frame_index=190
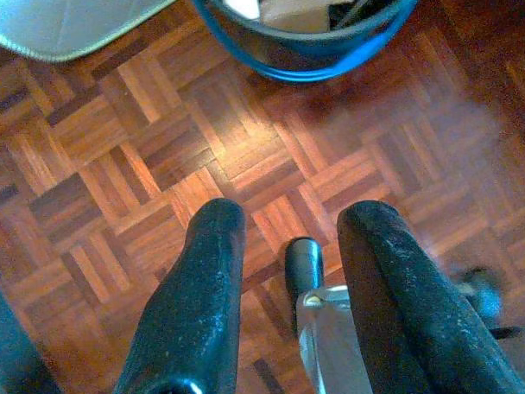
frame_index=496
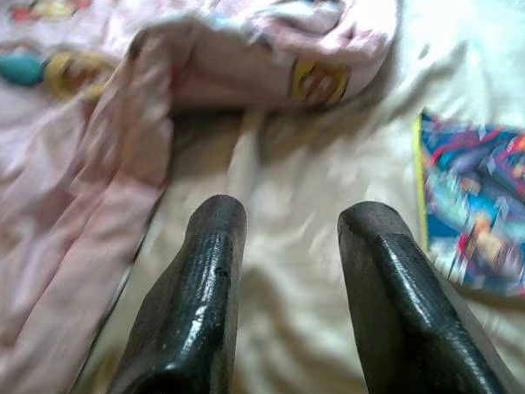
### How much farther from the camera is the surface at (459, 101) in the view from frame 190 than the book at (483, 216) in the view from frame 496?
32.1 cm.

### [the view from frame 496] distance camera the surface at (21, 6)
53.2 cm.

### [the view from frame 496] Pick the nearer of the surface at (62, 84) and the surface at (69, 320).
The surface at (69, 320).

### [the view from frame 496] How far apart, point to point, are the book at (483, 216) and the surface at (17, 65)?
45.0 cm.

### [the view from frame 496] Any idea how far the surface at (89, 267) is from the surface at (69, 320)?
4.1 cm.

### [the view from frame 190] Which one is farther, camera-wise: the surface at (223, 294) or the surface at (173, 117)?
The surface at (173, 117).

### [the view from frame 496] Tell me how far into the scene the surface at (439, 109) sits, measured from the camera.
41.9 cm.

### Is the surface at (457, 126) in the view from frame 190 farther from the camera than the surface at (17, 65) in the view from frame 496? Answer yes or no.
Yes.

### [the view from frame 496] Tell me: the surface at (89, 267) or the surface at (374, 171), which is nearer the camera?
The surface at (89, 267).

